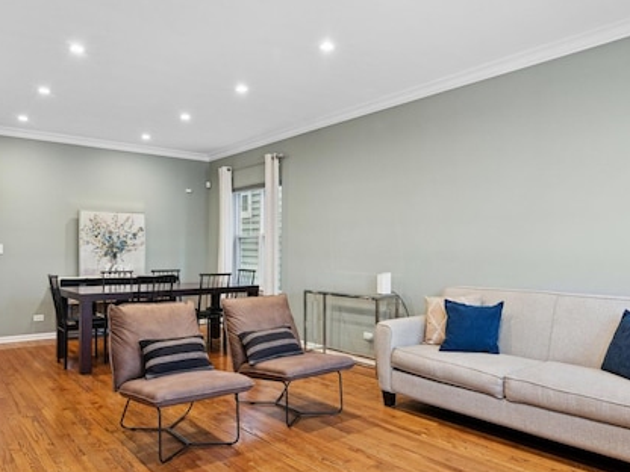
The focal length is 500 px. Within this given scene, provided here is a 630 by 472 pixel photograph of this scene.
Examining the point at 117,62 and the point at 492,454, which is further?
the point at 117,62

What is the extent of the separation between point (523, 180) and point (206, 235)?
538 cm

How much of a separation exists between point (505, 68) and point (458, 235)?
4.74 ft

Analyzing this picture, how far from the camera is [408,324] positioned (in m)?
4.11

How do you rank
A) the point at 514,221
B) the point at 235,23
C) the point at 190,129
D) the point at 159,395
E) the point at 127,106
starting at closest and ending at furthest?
the point at 159,395, the point at 235,23, the point at 514,221, the point at 127,106, the point at 190,129

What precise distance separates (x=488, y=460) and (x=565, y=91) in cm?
277

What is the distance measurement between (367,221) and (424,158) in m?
0.95

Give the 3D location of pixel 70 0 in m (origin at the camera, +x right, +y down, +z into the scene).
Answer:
(-1.55, -1.49, 3.19)

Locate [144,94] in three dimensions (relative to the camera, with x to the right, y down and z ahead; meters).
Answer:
(-1.75, -1.44, 5.13)

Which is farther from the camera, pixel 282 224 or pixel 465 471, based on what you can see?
pixel 282 224

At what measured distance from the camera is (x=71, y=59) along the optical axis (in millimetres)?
4180

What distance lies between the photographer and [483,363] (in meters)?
3.48

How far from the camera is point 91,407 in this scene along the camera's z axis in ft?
12.6

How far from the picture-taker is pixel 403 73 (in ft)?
15.1

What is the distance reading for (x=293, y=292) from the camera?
6515 millimetres

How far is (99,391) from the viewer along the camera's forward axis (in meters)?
4.30

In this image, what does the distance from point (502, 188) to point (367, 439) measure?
237cm

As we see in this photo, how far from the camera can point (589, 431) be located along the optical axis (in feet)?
9.44

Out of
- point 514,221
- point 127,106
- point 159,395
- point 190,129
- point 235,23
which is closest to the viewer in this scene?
point 159,395

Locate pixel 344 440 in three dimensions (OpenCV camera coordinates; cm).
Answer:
(19, 135, 327)

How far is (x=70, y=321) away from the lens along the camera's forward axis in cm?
530

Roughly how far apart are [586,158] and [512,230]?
769mm

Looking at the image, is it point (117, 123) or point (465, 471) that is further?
point (117, 123)
